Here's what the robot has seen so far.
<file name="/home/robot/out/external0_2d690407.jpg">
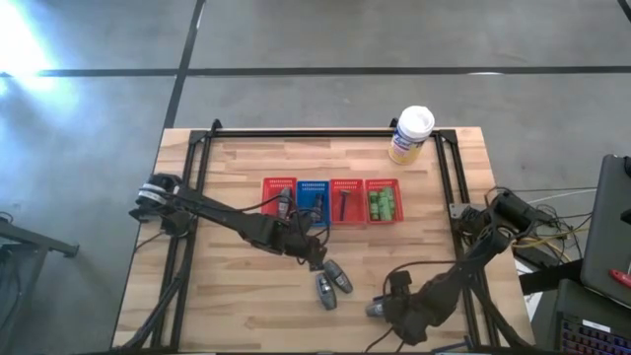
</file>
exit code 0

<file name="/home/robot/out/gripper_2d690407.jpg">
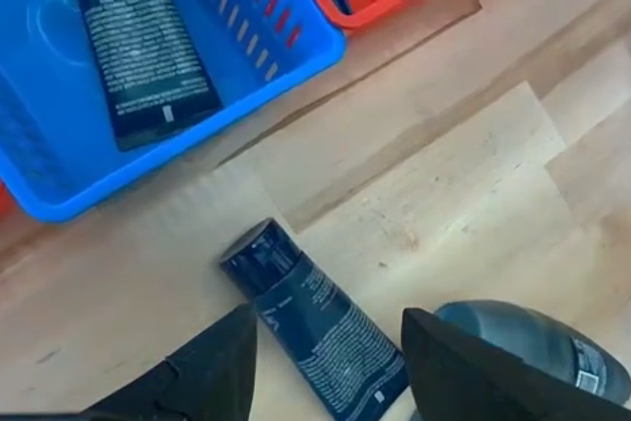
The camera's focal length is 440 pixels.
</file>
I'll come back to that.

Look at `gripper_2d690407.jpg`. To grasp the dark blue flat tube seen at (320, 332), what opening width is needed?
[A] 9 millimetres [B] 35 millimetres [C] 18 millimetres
B
